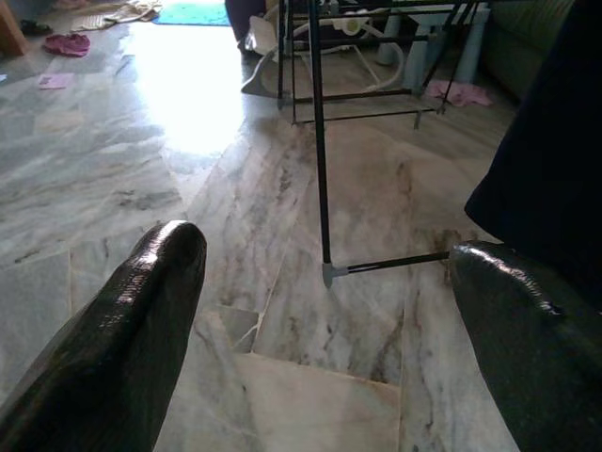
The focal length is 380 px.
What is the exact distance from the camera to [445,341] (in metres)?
0.790

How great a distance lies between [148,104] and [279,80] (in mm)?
508

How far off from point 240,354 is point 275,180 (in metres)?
0.526

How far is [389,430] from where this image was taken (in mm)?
674

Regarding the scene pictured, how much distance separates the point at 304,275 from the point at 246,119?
679 millimetres

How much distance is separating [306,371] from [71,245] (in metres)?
0.657

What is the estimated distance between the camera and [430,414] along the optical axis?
0.694 m

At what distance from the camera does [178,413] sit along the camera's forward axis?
2.247ft

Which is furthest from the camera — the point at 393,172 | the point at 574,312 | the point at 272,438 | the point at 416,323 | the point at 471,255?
the point at 393,172

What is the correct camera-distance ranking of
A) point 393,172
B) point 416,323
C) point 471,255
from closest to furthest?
point 471,255
point 416,323
point 393,172

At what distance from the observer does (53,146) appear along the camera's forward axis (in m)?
1.203

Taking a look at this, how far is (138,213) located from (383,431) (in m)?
0.784

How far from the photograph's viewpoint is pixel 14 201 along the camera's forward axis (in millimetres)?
1035

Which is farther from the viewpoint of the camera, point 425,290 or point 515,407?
point 425,290

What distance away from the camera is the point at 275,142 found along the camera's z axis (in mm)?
1233

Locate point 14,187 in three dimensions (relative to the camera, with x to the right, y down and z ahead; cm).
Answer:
(-82.3, -11.1, 107.2)

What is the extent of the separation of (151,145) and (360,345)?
897 mm

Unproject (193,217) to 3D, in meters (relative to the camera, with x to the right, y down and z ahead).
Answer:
(-0.294, -0.023, 1.007)

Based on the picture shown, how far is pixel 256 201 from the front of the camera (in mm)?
1050

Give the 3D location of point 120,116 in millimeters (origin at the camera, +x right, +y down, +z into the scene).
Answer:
(-640, -386, 1319)

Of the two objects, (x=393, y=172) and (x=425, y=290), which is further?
(x=393, y=172)

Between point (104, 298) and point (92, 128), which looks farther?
point (92, 128)

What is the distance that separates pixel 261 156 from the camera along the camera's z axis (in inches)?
46.60
